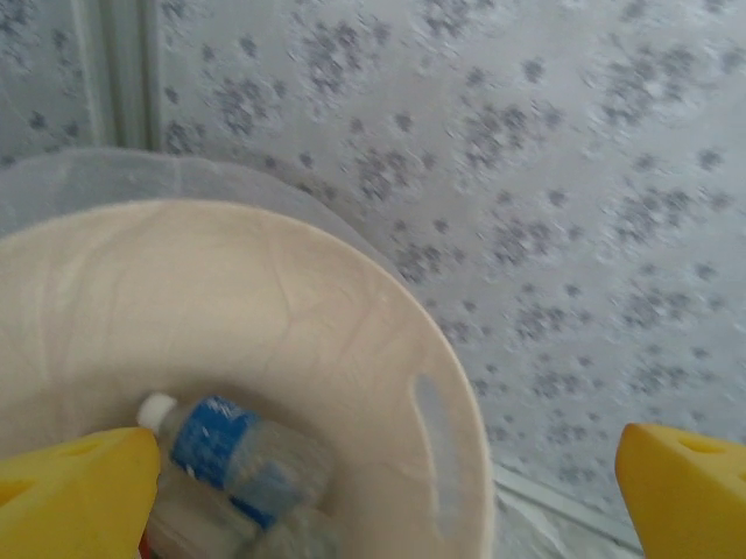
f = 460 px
Operator: How do I get the white cap seen at (156, 407) to the location of the bottle seen at (271, 471)? Answer in camera directions: left/right, up/down, forward/back.
a: 9.5 centimeters left; 4.7 centimeters down; 1.0 centimeters back
b: 9.5 centimeters right; 4.7 centimeters down; 1.0 centimeters back
c: 9.5 centimeters right; 4.7 centimeters up; 1.0 centimeters back
d: 9.5 centimeters left; 4.7 centimeters up; 1.0 centimeters back
Robot: b
Operator: Would the gripper's fingertips need to travel more than 45 centimeters in a straight line to reach the bin seen at (184, 297)?
a: No
b: Yes
Robot: a
